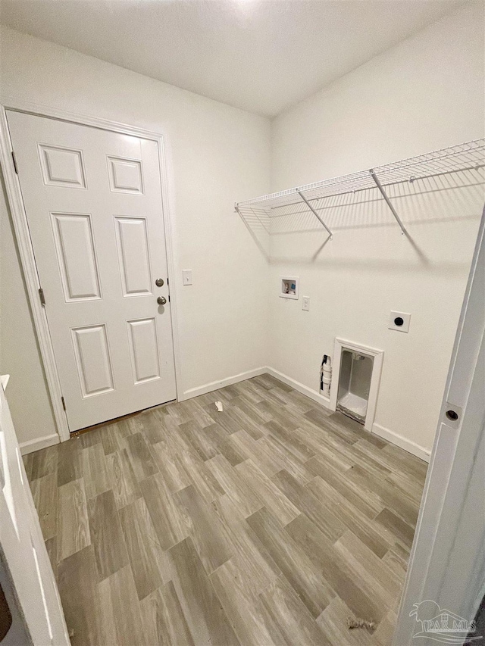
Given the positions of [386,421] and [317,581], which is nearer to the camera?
[317,581]

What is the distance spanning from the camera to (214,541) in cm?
120

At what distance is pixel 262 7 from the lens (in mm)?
1235

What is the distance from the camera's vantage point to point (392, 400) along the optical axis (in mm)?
1775

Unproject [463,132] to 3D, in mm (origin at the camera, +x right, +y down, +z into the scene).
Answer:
(1096, -944, 1294)

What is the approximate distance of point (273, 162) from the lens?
238cm

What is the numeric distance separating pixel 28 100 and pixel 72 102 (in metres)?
0.22

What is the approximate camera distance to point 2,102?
4.53ft

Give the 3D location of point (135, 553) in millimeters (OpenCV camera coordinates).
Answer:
(-474, 1023, 1153)

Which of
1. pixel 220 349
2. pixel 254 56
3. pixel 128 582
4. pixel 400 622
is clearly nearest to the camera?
pixel 400 622

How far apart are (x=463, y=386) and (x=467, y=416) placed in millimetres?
59

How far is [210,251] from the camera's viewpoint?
2238mm

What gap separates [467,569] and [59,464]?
200cm

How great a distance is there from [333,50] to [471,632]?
250cm

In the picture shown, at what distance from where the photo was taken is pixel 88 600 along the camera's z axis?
1.00m

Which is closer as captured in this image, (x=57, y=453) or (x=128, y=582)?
(x=128, y=582)

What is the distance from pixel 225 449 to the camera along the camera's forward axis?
1.77 metres

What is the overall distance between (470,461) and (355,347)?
1.45 m

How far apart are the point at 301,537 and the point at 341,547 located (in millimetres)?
177

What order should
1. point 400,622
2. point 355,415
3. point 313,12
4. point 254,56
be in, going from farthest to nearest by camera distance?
1. point 355,415
2. point 254,56
3. point 313,12
4. point 400,622

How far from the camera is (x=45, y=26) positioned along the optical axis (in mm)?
1338

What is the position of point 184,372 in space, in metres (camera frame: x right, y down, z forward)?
(-0.52, 0.44, 2.32)

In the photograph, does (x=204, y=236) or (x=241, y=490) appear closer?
(x=241, y=490)
